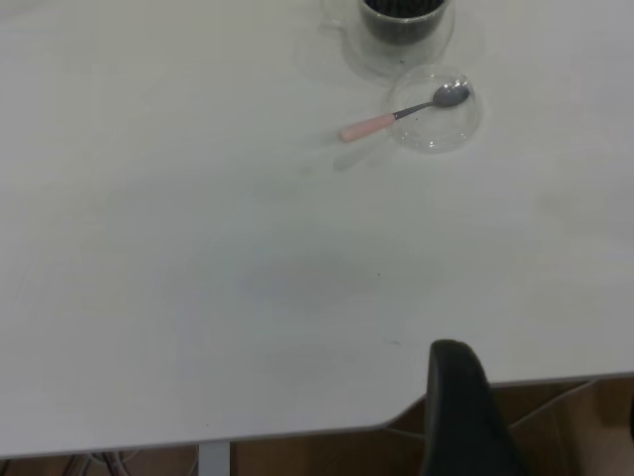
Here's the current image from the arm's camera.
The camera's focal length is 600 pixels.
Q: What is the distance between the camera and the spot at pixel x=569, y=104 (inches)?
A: 22.1 in
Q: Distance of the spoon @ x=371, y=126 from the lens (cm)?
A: 52.2 cm
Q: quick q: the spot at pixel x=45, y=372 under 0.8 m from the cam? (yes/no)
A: yes
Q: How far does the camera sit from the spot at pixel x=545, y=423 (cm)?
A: 112.2 cm
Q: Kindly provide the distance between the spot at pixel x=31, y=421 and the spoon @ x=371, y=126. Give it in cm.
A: 35.7 cm
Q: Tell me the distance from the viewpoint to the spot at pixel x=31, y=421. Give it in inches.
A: 18.1 in
